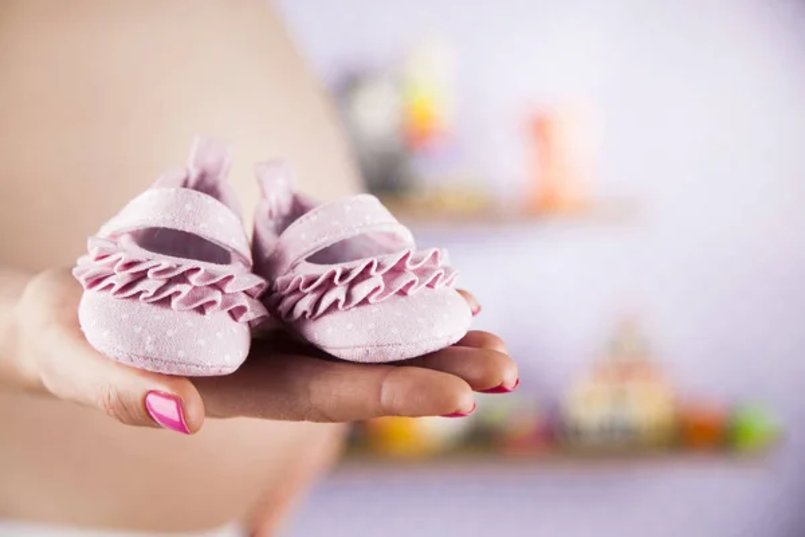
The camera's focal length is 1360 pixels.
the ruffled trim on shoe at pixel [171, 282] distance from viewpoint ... 42 cm
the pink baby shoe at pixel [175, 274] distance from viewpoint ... 42 cm
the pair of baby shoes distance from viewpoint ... 43 cm
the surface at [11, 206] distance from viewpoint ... 58 cm
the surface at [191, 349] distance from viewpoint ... 41 cm
